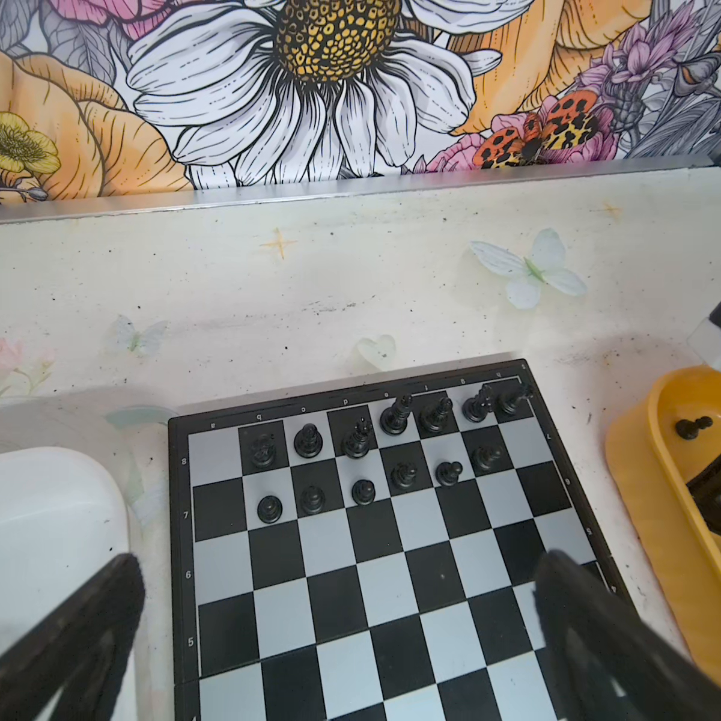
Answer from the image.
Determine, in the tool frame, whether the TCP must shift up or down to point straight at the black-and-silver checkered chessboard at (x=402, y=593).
Down.
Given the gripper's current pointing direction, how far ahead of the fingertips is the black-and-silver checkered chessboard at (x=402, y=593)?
Around 9.8 cm.
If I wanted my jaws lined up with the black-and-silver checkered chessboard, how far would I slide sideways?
Right by 3.9 cm.
